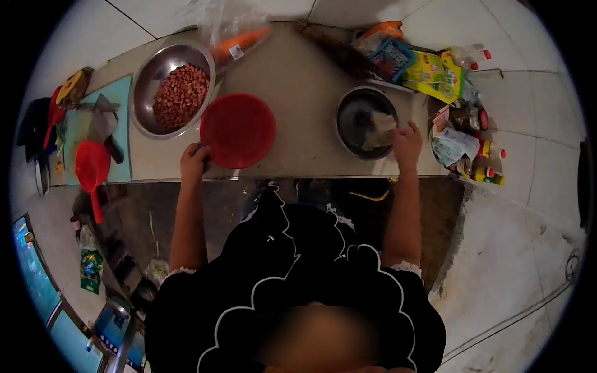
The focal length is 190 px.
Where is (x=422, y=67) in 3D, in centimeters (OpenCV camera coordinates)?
(39.3, -38.3, 43.5)

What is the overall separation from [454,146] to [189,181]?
2.556 feet

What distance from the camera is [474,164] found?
507mm

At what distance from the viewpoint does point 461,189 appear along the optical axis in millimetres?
563

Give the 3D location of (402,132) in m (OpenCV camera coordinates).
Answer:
(0.242, -0.126, 0.394)

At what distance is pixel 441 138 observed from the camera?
0.524m

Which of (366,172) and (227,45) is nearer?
(227,45)

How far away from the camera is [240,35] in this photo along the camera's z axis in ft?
1.165

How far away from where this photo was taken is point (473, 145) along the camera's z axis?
0.450 meters

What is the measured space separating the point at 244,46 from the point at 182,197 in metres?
0.412

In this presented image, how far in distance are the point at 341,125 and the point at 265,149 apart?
0.236m

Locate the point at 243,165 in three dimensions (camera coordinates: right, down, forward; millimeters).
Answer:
(-149, -54, 486)

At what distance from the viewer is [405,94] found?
1.755 feet

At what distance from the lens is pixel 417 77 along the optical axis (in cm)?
45.4

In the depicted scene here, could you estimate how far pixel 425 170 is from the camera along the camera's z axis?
2.141 feet

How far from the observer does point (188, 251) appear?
353mm

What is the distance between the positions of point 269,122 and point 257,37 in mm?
256

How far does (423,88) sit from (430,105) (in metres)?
0.132

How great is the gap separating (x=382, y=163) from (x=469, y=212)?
51.8cm

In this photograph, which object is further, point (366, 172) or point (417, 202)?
point (366, 172)

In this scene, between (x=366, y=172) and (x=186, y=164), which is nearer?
(x=186, y=164)
